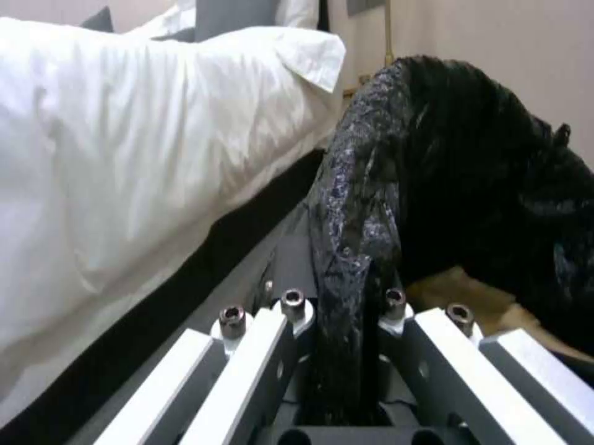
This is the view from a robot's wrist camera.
Is the black liner seen at (365, 203) less than 7 cm out from the lens?
Answer:
no
How far is the spot at (531, 234) located from the black liner seen at (365, 203)? Answer in a sentence.
Answer:
The direct distance between the spot at (531, 234) and the black liner seen at (365, 203) works out to 16.8 cm.
Please determine how far apart the spot at (382, 251) and the spot at (469, 54) are. Answer in a sentence.
Answer:
The real-world distance between the spot at (382, 251) and the spot at (469, 54) is approximately 136.3 cm.
how far away is the spot at (531, 234) from the camera in this shot
Answer in a sentence.
Answer:
From the lens, the spot at (531, 234) is about 20.8 cm away.
